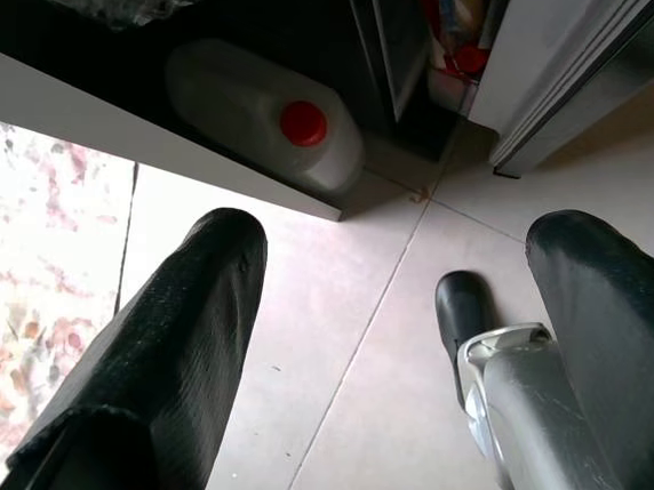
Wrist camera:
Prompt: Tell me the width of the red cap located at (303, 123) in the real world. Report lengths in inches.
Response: 1.7 inches

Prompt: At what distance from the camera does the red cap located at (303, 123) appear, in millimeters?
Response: 445 millimeters

